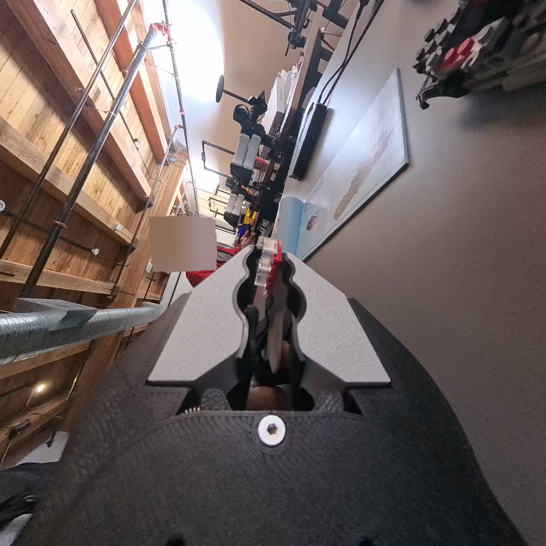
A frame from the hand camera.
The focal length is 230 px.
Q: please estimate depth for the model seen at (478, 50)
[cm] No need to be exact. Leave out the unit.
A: 9
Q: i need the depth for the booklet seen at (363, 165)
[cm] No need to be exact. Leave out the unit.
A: 21
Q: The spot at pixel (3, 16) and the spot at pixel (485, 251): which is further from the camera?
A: spot at pixel (3, 16)
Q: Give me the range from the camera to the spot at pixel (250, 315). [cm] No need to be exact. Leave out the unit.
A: 29
